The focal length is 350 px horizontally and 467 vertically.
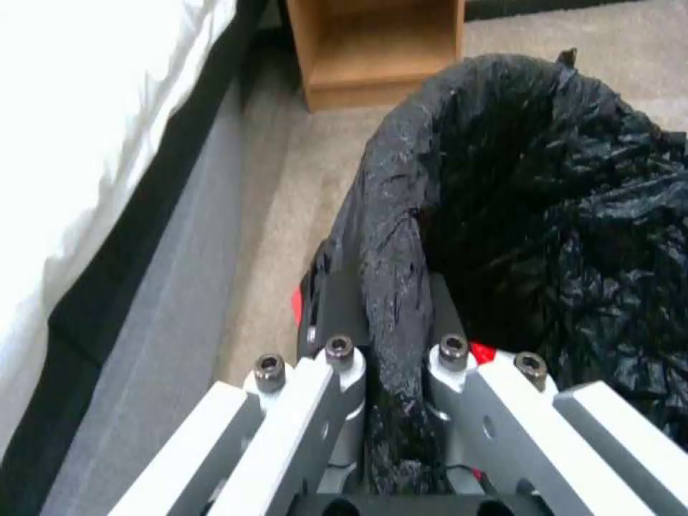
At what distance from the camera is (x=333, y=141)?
887 mm

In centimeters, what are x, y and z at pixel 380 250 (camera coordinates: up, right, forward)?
(0.3, 1.1, 11.2)

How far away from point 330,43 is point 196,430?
3.444 feet

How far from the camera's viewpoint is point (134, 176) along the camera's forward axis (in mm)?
404

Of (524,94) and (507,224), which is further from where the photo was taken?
(507,224)

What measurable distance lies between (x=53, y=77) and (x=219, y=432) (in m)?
0.360

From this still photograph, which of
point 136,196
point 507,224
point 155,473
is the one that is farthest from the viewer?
point 136,196

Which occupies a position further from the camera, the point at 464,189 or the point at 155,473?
the point at 464,189

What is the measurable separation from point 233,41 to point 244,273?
1.169 ft

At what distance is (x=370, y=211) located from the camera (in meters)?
0.119

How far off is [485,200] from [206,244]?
0.542 meters

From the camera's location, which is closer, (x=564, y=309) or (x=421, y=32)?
(x=564, y=309)

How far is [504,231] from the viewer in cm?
19.1

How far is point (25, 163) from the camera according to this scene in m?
0.280

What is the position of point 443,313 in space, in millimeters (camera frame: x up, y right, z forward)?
(-12, 30, 109)

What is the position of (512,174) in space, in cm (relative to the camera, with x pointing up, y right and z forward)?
(3.3, 8.2, 17.5)

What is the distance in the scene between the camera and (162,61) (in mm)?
423

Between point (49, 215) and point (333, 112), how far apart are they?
0.745 meters

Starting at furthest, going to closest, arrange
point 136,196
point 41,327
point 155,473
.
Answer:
point 136,196 → point 41,327 → point 155,473

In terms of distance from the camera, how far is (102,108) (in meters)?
0.345

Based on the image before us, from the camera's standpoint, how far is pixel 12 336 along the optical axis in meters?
0.271

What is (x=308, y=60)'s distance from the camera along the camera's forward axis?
0.905 meters

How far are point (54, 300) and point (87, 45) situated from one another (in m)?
0.186
